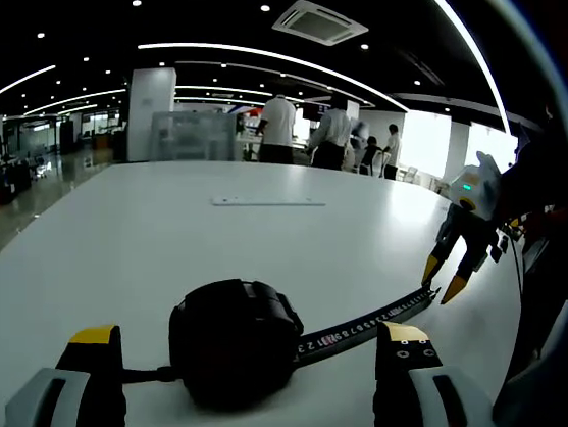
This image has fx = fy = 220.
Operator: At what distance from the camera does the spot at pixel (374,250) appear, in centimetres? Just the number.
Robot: 37.0
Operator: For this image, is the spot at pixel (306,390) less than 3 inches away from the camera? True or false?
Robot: False
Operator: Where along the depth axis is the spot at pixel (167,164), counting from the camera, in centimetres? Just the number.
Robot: 79.6
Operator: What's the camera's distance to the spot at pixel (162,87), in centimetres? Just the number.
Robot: 382.6
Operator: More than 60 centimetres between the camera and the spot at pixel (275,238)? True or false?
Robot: False
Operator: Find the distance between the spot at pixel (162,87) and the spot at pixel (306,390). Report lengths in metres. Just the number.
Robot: 5.565
